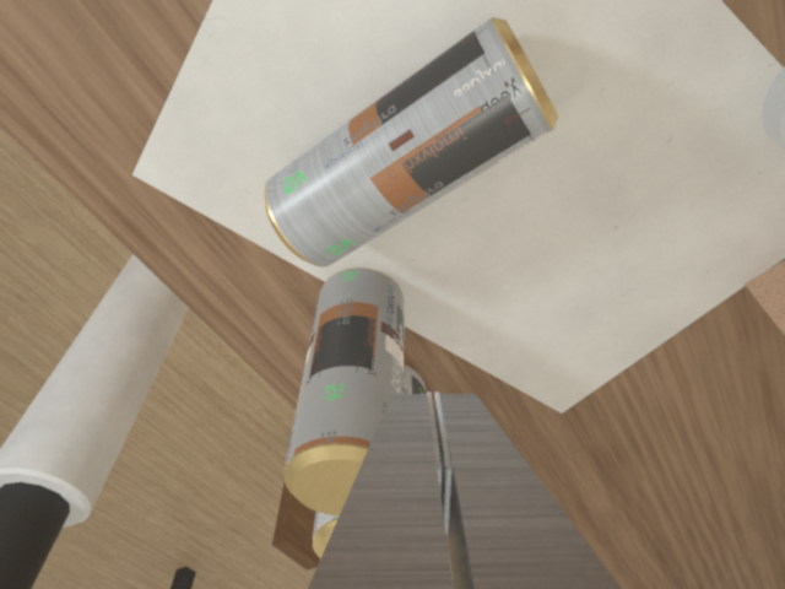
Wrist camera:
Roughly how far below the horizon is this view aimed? About 51°.
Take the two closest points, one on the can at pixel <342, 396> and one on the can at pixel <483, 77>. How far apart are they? About 25 mm.
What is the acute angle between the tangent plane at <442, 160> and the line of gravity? About 86°.
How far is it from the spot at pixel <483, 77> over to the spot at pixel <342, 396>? About 147 mm.
